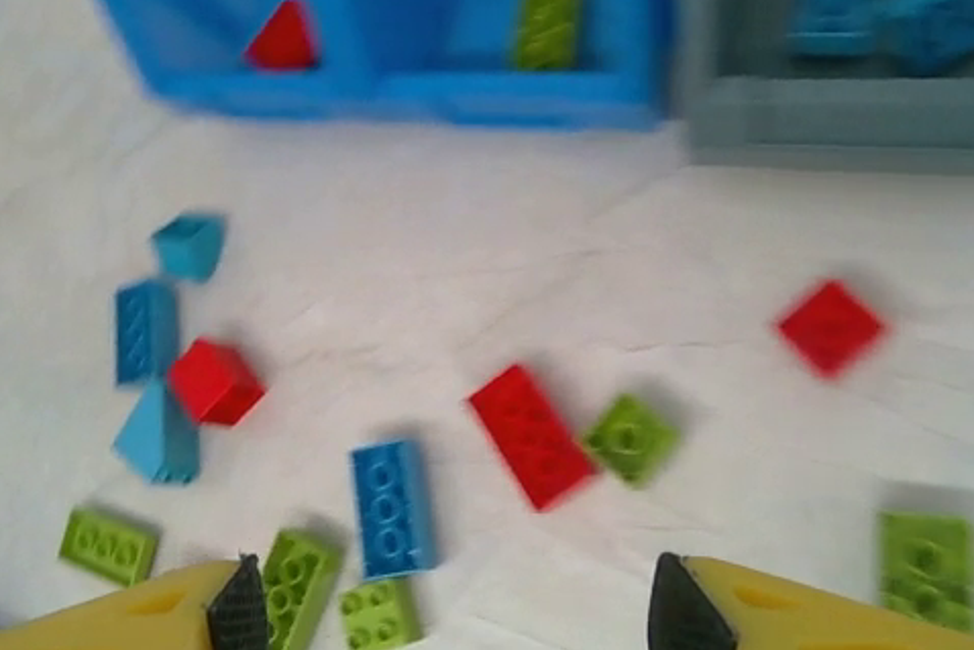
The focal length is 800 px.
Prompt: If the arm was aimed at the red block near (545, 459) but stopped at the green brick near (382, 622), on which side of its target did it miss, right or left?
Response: left

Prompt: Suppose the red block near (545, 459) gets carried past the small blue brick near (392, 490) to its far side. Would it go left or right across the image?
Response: left

